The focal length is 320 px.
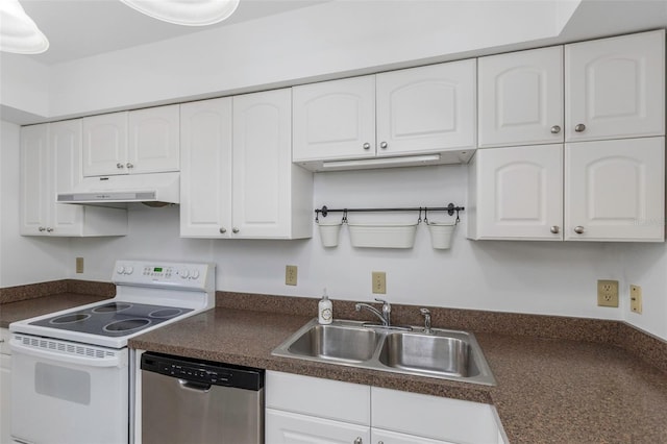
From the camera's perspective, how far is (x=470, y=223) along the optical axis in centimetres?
157

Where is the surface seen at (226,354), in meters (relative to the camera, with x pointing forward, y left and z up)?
(1.31, 0.43, -0.54)

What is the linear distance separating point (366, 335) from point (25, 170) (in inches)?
103

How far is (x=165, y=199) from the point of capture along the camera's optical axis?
179 centimetres

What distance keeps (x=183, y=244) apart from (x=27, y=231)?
3.70 feet

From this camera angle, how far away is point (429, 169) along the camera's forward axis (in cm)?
172

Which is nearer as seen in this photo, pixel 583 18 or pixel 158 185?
pixel 583 18

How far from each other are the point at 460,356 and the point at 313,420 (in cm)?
72

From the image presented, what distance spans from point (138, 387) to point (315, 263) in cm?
104

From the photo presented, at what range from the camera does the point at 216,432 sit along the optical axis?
132 cm

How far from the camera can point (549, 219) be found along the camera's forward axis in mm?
1302

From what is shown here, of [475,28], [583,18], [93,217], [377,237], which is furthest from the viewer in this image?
[93,217]

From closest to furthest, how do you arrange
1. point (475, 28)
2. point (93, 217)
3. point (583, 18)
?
point (583, 18) → point (475, 28) → point (93, 217)

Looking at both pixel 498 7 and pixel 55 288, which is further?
pixel 55 288

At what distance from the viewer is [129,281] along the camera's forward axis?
7.04 ft

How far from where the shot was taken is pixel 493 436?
1.02 m

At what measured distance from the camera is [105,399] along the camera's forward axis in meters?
1.47

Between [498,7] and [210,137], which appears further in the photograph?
[210,137]

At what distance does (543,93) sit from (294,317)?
163 cm

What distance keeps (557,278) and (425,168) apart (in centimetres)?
82

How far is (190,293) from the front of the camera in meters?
2.04

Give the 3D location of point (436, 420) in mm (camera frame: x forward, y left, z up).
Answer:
(1098, -350, -676)

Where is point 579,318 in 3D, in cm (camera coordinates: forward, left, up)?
(150, -115, -45)
